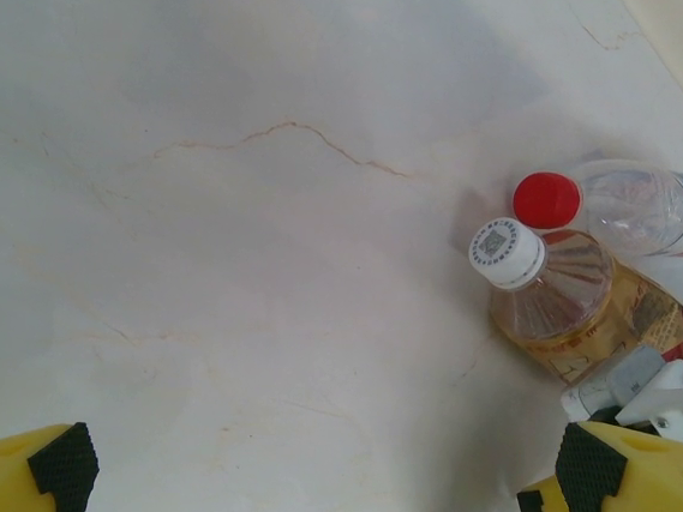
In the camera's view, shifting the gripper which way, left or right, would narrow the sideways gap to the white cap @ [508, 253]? right
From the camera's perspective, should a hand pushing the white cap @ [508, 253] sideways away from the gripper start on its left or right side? left
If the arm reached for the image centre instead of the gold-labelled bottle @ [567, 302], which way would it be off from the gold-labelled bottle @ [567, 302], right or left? left
